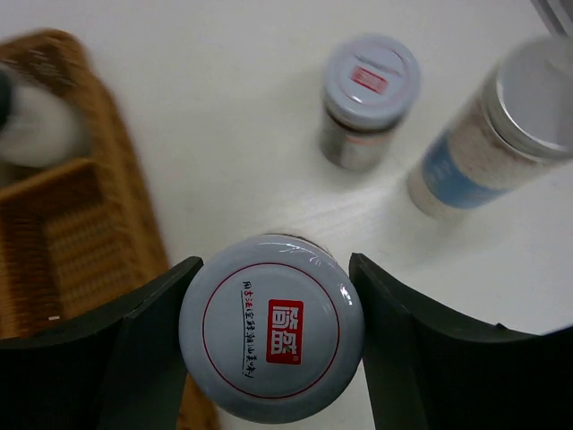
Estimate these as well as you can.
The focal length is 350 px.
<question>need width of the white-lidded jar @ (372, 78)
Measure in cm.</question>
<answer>5.6 centimeters</answer>
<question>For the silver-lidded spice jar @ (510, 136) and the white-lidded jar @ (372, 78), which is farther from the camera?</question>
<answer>the white-lidded jar</answer>
